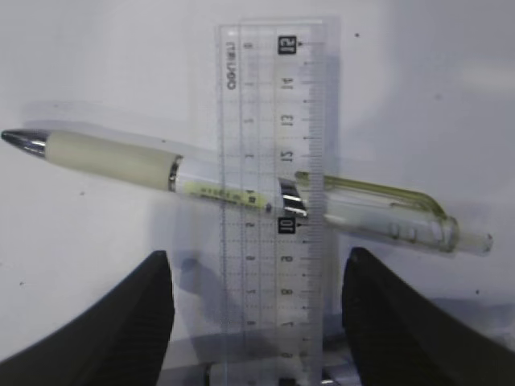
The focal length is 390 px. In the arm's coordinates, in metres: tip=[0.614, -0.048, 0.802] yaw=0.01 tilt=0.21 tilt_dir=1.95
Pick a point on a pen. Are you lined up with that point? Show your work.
Pen: at (380, 212)
Going straight down, the gripper lands at: (255, 260)
Offset right in the picture ≈ 0.037 m
Offset up in the picture ≈ 0.017 m
Picture right, in the arm's axes = (cos(yaw), sin(yaw)) = (cos(0.01), sin(0.01)) = (1.000, 0.010)
Picture up, in the arm's axes = (-sin(yaw), cos(yaw)) = (-0.010, 1.000)
Move = offset right · picture right + offset up · picture up = 0.037 · (1.000, 0.010) + 0.017 · (-0.010, 1.000) = (0.037, 0.017) m
New position = tip + move = (0.614, -0.048) + (0.037, 0.017) = (0.651, -0.031) m
Distance to move = √(0.037² + 0.017²) = 0.041 m
Lined up (within 0.02 m)? 0.041 ≥ 0.02, so no
